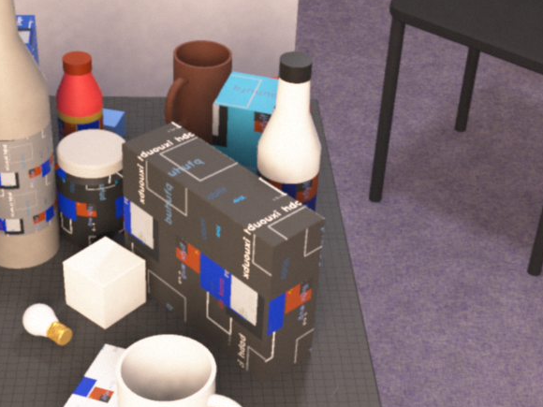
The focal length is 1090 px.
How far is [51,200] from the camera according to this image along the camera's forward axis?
1067 mm

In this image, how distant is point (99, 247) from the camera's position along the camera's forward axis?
3.391 ft

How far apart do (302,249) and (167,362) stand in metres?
0.146

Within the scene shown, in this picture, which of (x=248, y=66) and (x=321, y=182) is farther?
(x=248, y=66)

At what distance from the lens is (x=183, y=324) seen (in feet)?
3.382

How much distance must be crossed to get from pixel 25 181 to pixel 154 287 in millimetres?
157

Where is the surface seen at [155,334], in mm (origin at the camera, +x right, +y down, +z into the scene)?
(-108, 122, 1018)

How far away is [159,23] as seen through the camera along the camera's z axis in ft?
5.566

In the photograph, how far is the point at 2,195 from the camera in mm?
1033

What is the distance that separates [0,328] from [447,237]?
1.371 metres

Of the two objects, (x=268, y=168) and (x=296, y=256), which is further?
(x=268, y=168)

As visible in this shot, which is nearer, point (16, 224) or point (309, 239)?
point (309, 239)

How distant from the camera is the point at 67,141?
1.086 meters

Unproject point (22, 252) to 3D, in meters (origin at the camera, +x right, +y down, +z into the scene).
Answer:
(-0.243, 0.048, 1.074)

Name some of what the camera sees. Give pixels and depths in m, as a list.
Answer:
- box (223, 248): 0.936 m
- block (105, 282): 0.994 m
- mug (197, 85): 1.240 m
- jar (89, 185): 1.062 m

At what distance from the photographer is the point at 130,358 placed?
868mm

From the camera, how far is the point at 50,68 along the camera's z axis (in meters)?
1.729

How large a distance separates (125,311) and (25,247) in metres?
0.124
